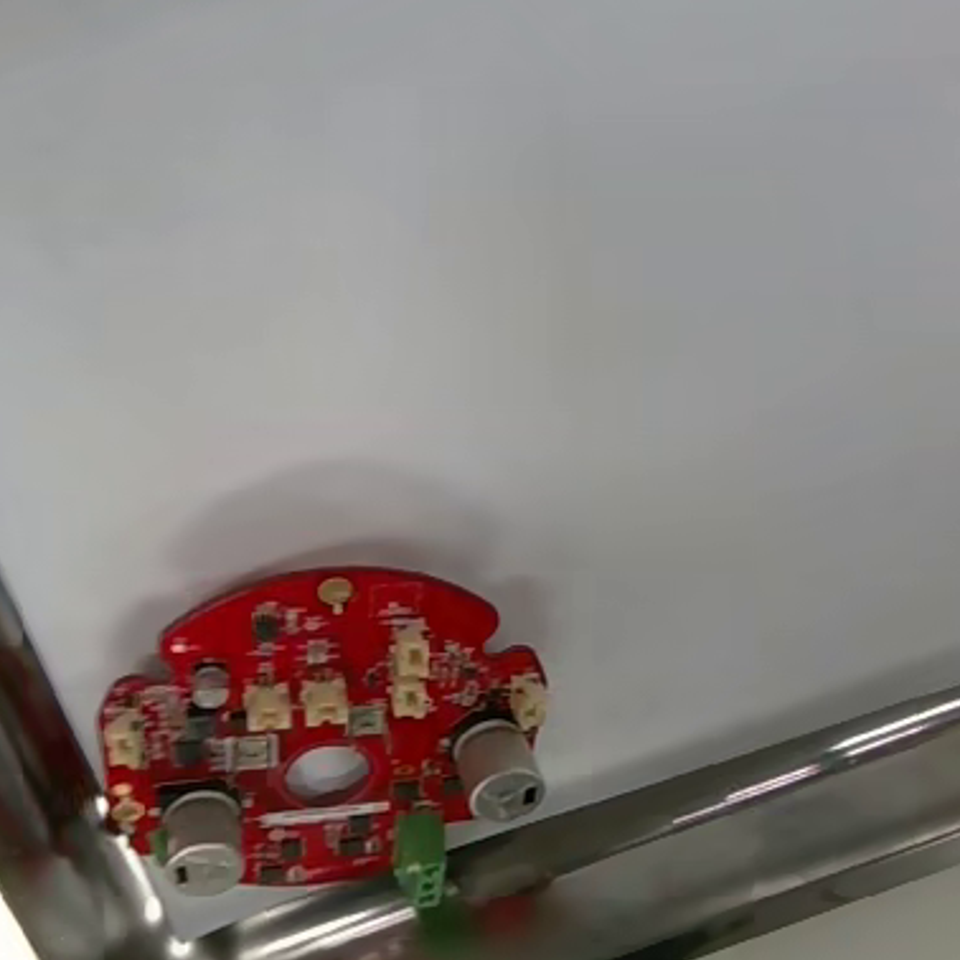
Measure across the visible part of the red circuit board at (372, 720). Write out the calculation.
Real size ≈ 8.8 cm
Opposite edges: (104, 752), (541, 701)
Size in the image = √((541 - 104)² + (752 - 701)²) = 440 px
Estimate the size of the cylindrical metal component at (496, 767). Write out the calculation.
Real size ≈ 2.1 cm
Opposite edges: (481, 723), (515, 819)
Size in the image = √((515 - 481)² + (819 - 723)²) = 102 px
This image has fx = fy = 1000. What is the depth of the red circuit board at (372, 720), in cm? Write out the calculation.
Depth = focal length · real size / size in the image = 1000 · 8.8 / 440 = 20.0 cm
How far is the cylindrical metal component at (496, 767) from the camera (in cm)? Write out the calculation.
Depth = focal length · real size / size in the image = 1000 · 2.1 / 102 = 20.6 cm
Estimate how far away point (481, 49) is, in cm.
16.7
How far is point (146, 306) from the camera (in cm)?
17.4
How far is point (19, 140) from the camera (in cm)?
16.0
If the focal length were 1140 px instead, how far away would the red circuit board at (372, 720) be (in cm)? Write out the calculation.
Depth = focal length · real size / size in the image = 1140 · 8.8 / 440 = 22.8 cm
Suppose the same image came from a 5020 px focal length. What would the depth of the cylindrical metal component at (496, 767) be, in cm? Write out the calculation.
Depth = focal length · real size / size in the image = 5020 · 2.1 / 102 = 103.4 cm
